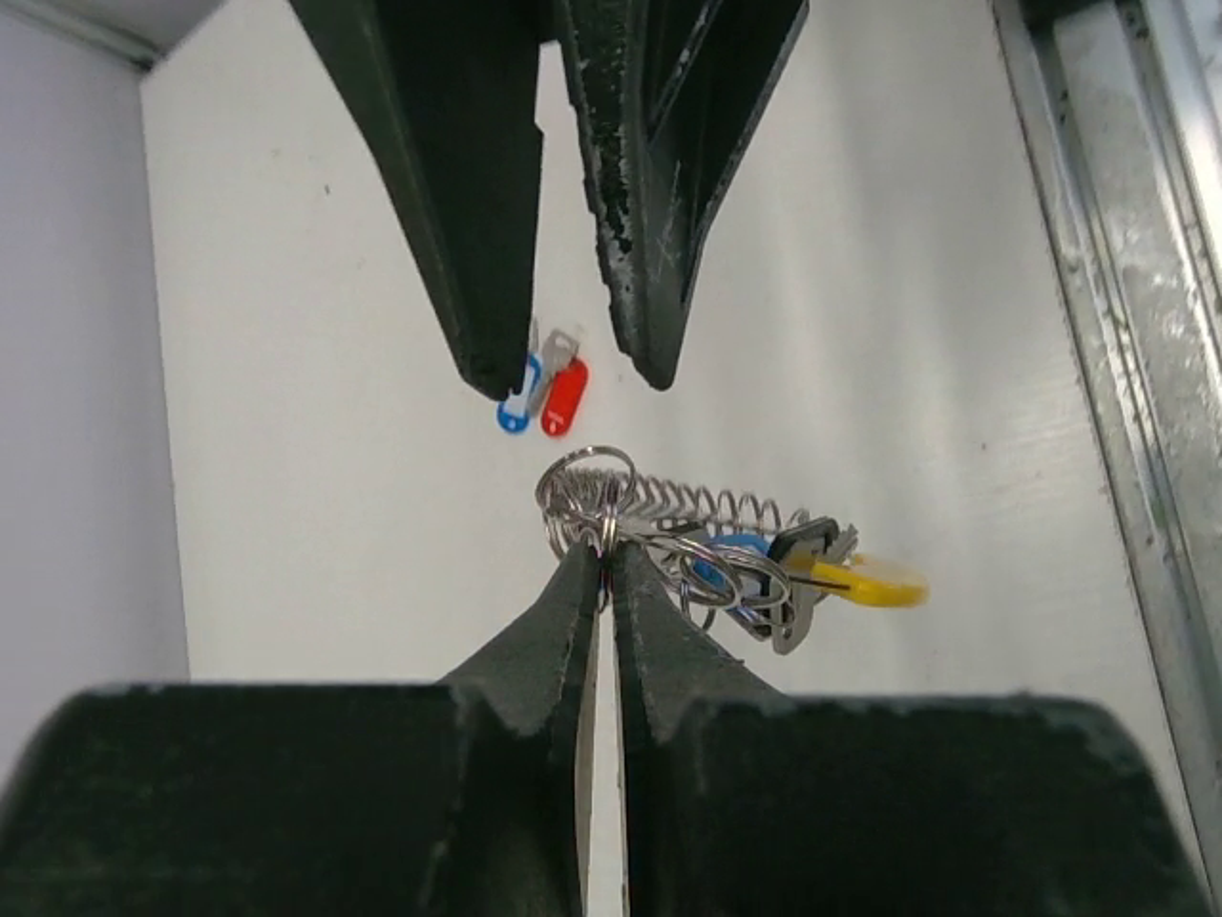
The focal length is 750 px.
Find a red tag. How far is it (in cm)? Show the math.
Position in the image: (566, 392)
Edges: (550, 436), (578, 359)
Size in the image = √((578 − 550)² + (436 − 359)²) = 82 px
True size ≈ 4.8 cm
Depth = focal length × true size ÷ size in the image = 750 × 4.8 ÷ 82 = 43.9 cm
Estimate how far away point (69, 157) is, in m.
0.686
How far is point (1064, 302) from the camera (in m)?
0.305
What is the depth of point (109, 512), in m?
0.653
